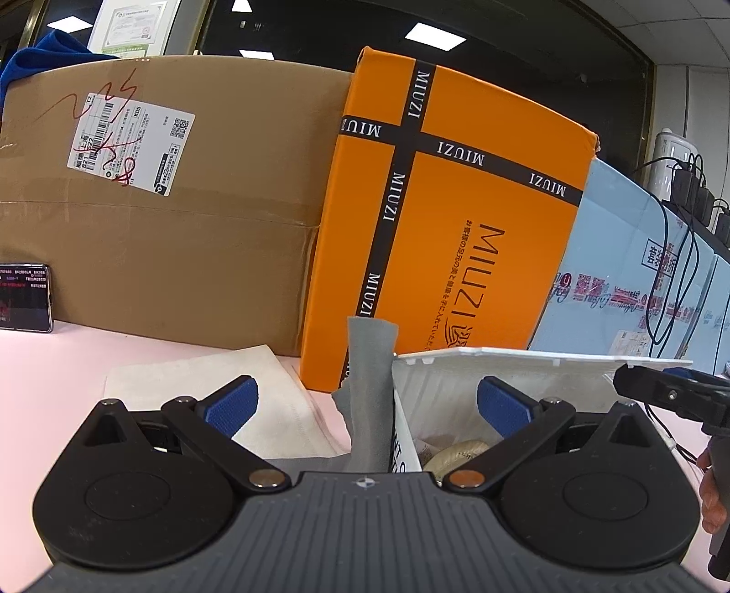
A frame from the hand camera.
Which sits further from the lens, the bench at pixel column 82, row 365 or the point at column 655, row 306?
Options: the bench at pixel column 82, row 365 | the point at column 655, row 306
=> the point at column 655, row 306
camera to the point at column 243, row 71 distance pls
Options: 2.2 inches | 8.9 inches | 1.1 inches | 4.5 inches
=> 8.9 inches
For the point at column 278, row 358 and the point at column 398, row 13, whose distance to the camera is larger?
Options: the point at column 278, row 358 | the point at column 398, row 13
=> the point at column 398, row 13
